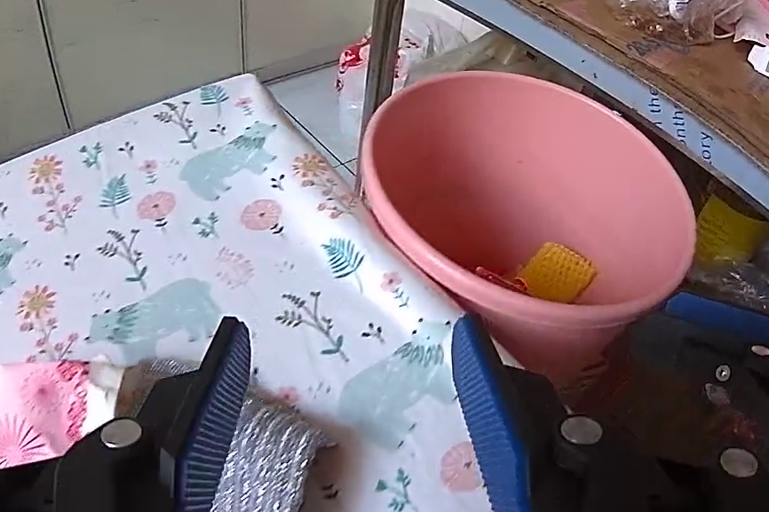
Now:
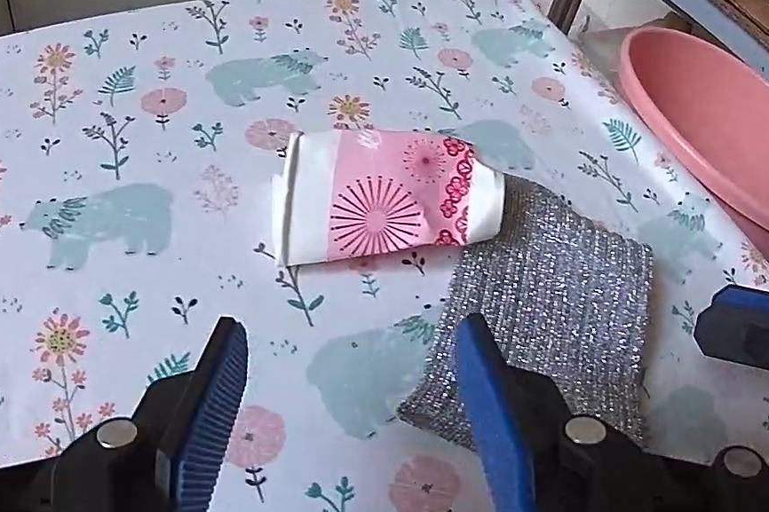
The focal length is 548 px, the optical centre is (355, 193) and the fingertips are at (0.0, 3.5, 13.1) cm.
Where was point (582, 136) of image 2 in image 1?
[291, 271]
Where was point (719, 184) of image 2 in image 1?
[476, 290]
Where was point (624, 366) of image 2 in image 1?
out of view
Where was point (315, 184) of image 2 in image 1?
out of view
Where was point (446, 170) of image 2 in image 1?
[64, 396]
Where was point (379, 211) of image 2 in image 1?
[13, 446]
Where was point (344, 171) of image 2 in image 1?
out of view
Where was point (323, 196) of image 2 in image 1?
out of view
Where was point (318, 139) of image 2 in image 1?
out of view
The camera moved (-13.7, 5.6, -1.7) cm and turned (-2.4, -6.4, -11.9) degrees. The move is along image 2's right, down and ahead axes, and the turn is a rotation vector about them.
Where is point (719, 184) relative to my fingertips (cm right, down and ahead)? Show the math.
Match in image 1: (476, 290)
Lens distortion: too large to triangulate
Depth by eye: about 26.9 cm
Right of the camera: about 21.3 cm
Down from the camera: about -0.5 cm
From the fingertips = (right, down, depth) - fingertips = (21.3, -0.5, 26.9) - (0.0, 3.5, 13.1) = (21.3, -4.0, 13.8) cm
Between the fingers? no
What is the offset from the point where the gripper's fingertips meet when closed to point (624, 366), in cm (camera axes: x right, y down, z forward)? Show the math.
Match in image 1: out of view, so can't triangulate
Depth by eye: about 17.9 cm
Right of the camera: about 10.0 cm
Down from the camera: about 6.5 cm
From the fingertips = (right, down, depth) - fingertips = (10.0, 6.5, 17.9) - (0.0, 3.5, 13.1) = (10.0, 3.0, 4.8) cm
Between the fingers? no
